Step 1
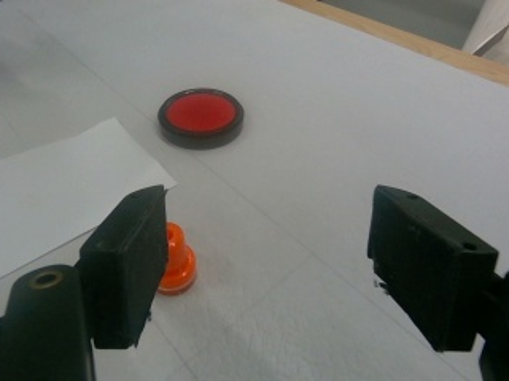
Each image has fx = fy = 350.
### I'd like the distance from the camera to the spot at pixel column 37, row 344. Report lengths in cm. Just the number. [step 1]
4.9

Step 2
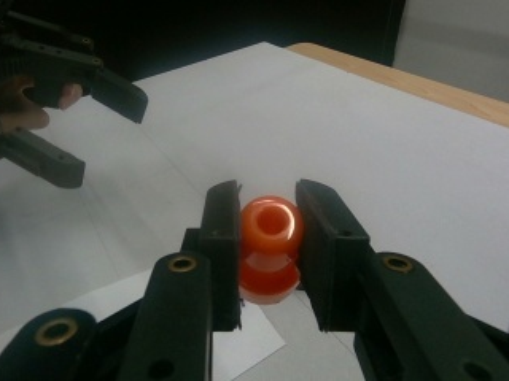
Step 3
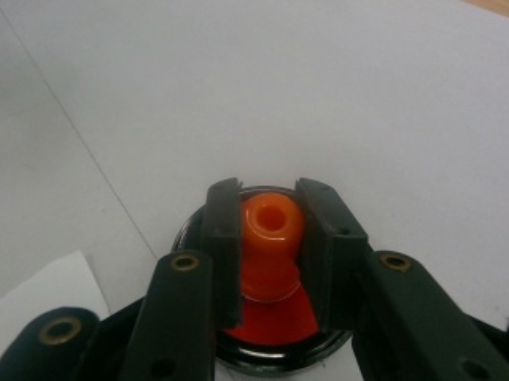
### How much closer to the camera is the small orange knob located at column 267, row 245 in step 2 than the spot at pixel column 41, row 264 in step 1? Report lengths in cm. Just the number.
10.0

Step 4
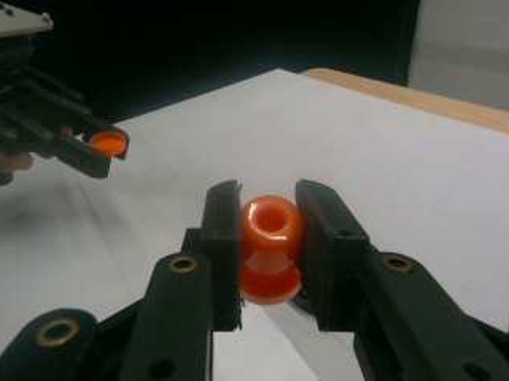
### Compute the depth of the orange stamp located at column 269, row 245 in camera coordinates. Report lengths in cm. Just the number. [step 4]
8.6

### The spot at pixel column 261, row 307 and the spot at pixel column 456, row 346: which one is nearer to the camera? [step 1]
spot at pixel column 456, row 346

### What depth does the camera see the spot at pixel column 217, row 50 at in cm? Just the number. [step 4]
86.1

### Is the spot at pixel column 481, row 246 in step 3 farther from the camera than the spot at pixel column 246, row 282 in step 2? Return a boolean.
True

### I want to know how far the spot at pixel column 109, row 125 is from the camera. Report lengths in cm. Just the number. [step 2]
41.4

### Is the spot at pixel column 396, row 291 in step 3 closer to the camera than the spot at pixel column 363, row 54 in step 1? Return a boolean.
True

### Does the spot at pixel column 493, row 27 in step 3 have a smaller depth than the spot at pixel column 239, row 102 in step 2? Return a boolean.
True

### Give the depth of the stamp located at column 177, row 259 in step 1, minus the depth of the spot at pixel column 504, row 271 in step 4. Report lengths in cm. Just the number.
-6.1

